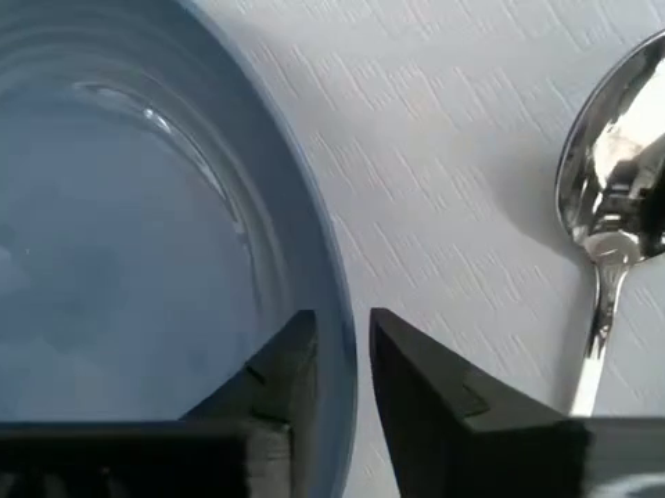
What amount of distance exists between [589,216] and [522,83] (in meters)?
0.038

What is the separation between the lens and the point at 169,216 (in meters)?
0.158

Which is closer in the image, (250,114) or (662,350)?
(662,350)

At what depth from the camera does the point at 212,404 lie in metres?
0.061

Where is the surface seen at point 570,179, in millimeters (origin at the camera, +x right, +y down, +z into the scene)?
(59, -17, 115)

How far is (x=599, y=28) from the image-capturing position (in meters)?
0.114

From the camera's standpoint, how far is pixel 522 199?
0.126 meters

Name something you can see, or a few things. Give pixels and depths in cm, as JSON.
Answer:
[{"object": "spoon", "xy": [629, 154], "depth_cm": 11.0}]

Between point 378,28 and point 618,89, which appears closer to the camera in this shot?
point 618,89

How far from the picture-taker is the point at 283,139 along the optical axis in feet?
0.476

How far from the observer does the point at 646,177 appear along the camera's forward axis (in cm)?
11.0

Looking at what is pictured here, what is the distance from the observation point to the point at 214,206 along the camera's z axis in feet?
0.508

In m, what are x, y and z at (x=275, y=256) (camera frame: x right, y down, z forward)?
(-0.020, 0.003, 0.152)

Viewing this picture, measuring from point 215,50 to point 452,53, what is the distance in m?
0.074

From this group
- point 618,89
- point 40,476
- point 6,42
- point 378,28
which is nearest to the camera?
point 40,476

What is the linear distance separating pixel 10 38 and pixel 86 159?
4.9 cm

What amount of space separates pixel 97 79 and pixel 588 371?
181 millimetres

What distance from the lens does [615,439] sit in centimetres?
3.6
